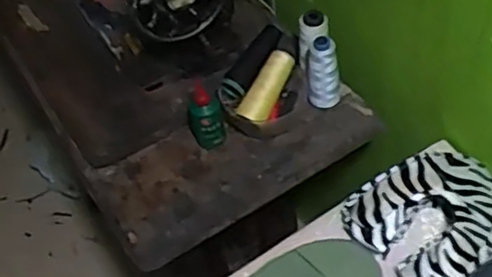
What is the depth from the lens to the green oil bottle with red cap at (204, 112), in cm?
86.6
